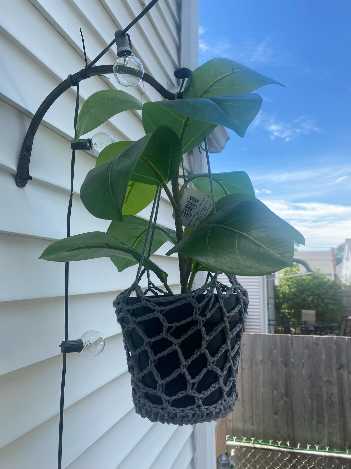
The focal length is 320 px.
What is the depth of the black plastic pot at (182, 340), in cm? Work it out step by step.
Opposite edges: (117, 319), (243, 319)
True span ≈ 18.4 cm
Span in pixels = 243 - 117 = 126 px
Distance from the camera = focal length · true span / span in pixels = 320 · 18.4 / 126 = 46.7 cm
